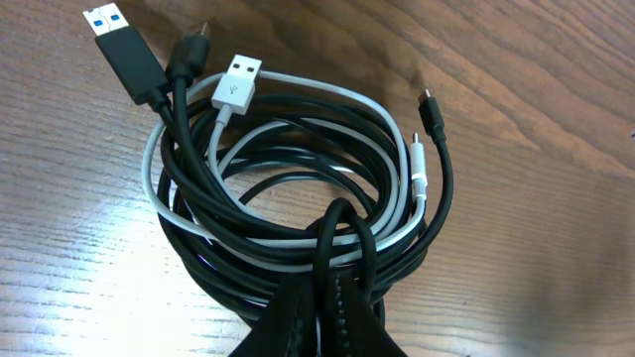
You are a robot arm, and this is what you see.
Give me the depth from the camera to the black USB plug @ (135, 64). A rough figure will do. 111 mm
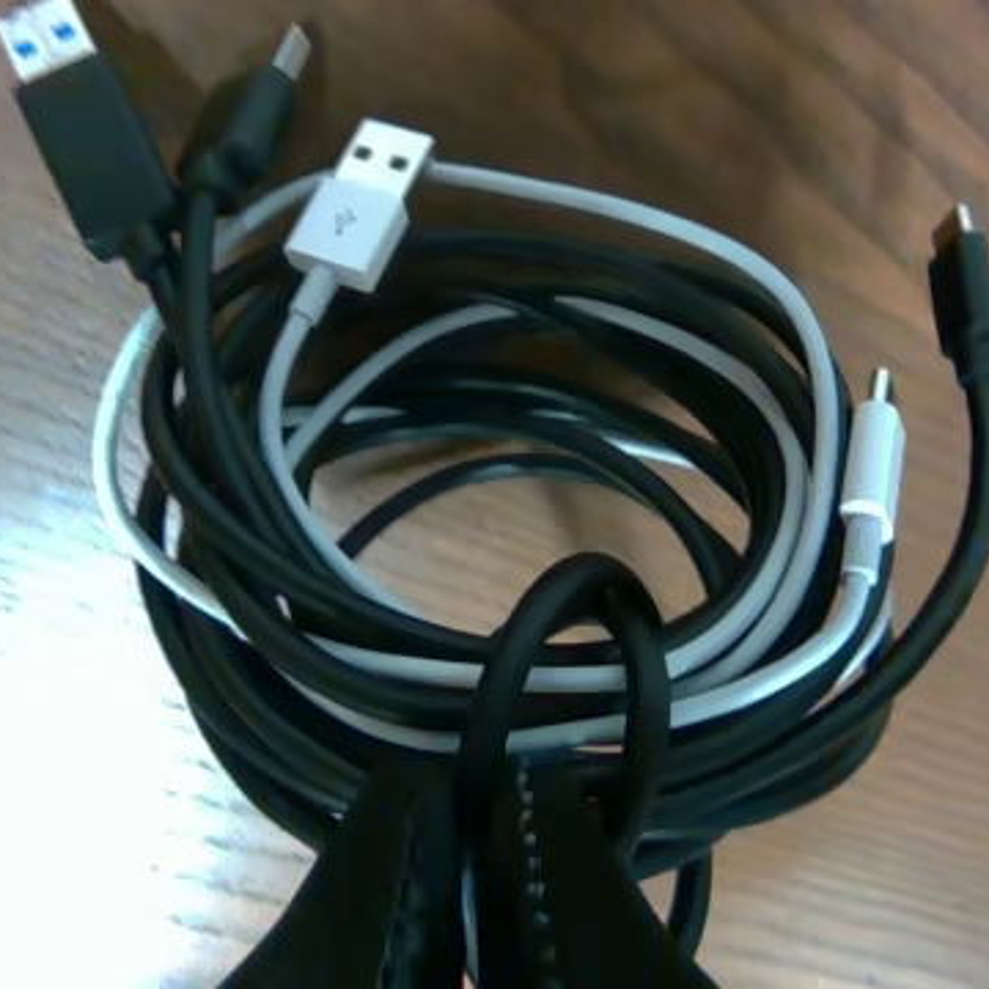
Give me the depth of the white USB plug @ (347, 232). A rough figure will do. 132 mm
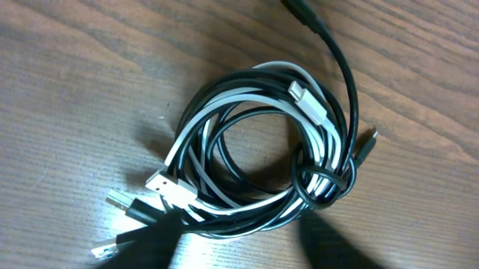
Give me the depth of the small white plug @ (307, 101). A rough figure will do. 115 mm
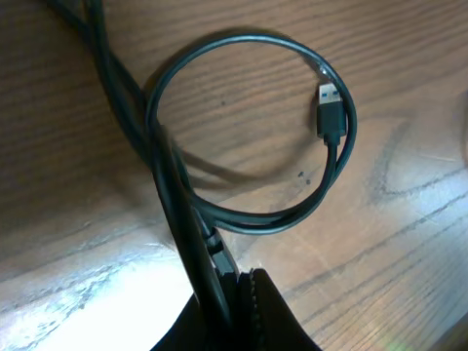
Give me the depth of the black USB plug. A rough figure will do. 172 mm
